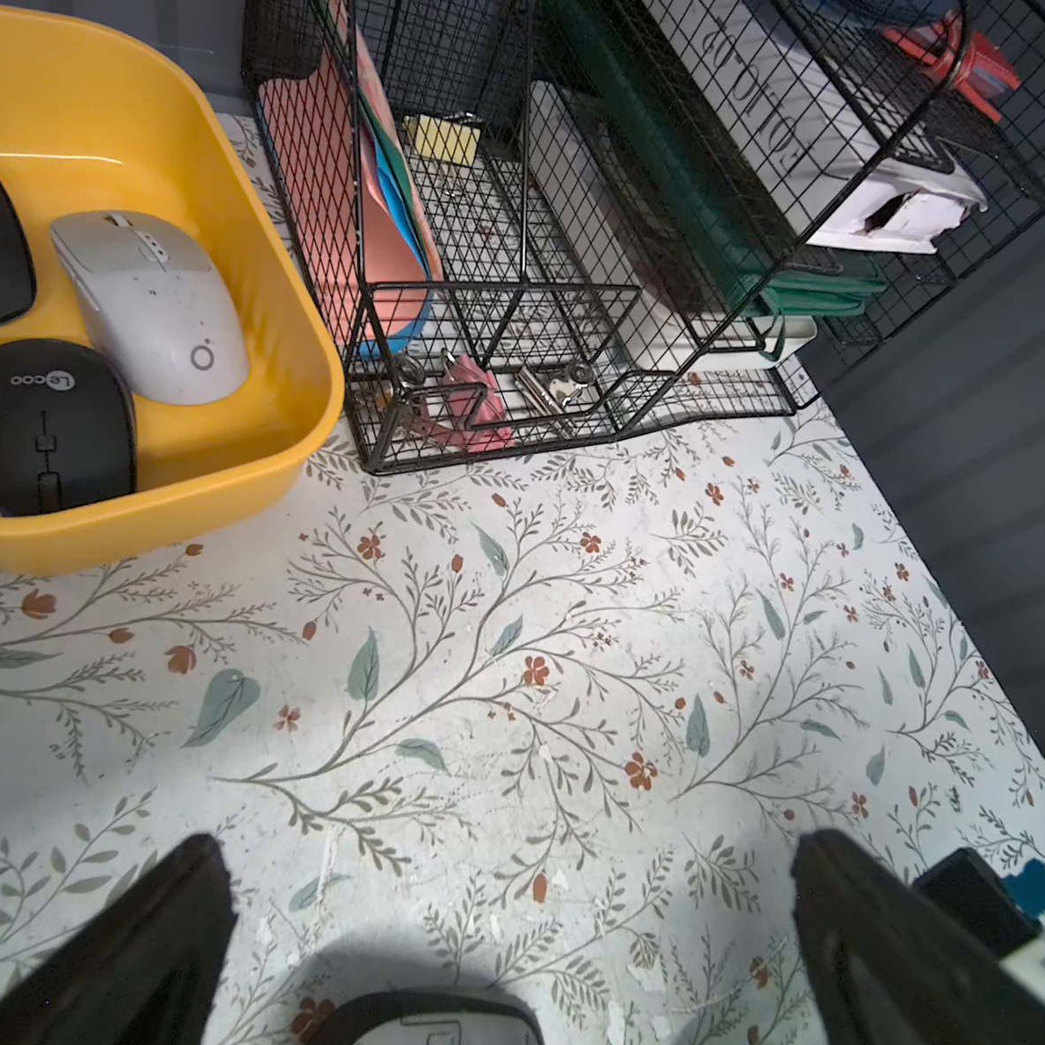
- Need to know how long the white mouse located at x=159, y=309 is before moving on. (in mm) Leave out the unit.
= 92
